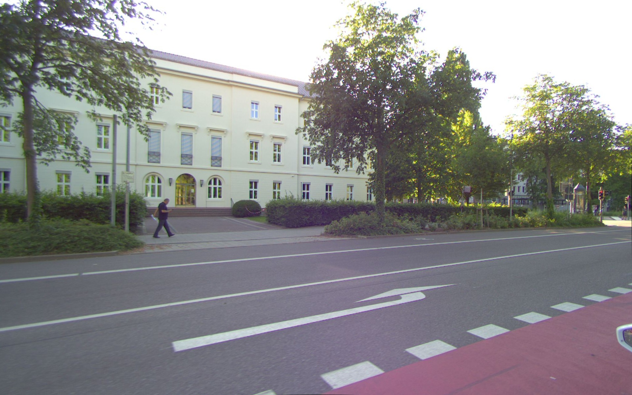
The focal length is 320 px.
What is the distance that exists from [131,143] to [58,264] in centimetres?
2421

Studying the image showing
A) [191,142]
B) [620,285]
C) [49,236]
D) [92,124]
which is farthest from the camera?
[191,142]

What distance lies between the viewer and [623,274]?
22.6 feet

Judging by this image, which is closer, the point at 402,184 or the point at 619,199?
the point at 402,184

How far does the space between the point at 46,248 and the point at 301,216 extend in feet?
42.7

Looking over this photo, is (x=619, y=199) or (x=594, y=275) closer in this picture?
(x=594, y=275)

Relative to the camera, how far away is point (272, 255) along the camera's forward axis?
9013mm

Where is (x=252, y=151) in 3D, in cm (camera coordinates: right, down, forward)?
(-699, -496, 3437)

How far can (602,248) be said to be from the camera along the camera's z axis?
35.4 feet

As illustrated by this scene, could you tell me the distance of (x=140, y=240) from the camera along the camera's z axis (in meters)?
12.1

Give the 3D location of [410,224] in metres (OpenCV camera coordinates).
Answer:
(4.99, 1.29, 17.55)

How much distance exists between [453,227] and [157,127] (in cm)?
2645

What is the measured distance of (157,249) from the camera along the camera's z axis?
10.5 m

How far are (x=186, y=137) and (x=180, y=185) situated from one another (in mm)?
5270

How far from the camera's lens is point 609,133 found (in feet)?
84.6

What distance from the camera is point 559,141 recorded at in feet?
75.1

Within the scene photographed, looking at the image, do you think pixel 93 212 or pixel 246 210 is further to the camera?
pixel 246 210

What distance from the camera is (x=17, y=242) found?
29.2ft

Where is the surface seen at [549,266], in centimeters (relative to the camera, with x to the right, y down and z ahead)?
(541, 150, 759)

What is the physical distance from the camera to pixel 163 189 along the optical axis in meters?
30.2

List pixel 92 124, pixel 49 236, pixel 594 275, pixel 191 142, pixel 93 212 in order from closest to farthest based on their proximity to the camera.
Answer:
pixel 594 275 → pixel 49 236 → pixel 93 212 → pixel 92 124 → pixel 191 142

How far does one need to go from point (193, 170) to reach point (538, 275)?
1184 inches

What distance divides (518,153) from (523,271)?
2264 cm
